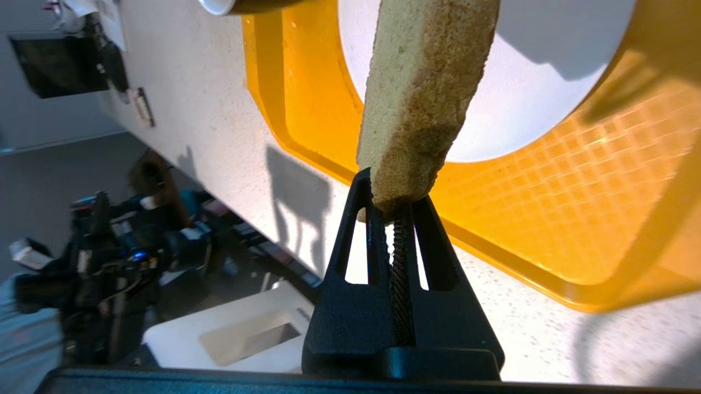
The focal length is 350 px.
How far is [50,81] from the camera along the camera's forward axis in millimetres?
831

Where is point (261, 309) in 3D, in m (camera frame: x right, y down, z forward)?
(-0.136, 0.170, 0.535)

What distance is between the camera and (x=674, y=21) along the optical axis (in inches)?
6.78

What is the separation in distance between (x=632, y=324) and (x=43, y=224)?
178.9 cm

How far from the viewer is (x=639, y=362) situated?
238 millimetres

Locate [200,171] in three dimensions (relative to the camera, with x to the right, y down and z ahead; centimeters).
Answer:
(-28.6, -5.0, 67.3)

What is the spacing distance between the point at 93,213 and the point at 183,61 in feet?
0.942

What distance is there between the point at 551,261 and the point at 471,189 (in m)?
0.078

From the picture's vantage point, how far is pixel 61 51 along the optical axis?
2.690ft

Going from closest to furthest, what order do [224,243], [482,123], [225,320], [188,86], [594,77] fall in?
[594,77], [482,123], [225,320], [188,86], [224,243]

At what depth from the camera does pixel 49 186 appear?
4.778 feet

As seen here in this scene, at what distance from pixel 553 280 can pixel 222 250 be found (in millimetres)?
614

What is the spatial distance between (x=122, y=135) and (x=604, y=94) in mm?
1979

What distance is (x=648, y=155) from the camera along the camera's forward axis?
19.8cm

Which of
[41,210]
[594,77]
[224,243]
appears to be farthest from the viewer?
[41,210]

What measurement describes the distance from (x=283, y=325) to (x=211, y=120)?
349 mm

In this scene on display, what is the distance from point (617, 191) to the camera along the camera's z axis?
0.214m

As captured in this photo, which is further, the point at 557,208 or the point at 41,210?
the point at 41,210

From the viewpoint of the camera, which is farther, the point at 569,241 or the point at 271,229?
the point at 271,229

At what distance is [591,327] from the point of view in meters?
0.255

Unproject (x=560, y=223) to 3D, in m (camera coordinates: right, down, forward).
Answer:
(0.145, 0.018, 0.245)

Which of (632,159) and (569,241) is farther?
(569,241)

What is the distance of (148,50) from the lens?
66.3cm
